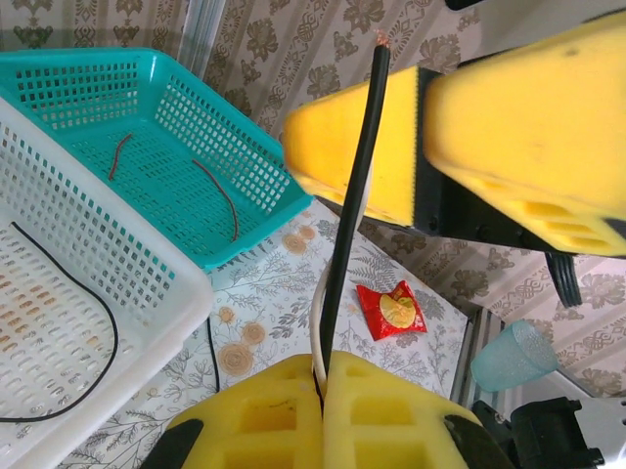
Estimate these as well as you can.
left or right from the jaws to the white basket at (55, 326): Left
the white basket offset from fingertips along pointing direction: 21 centimeters
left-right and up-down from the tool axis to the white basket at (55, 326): Left by 24 centimeters, then down by 16 centimeters
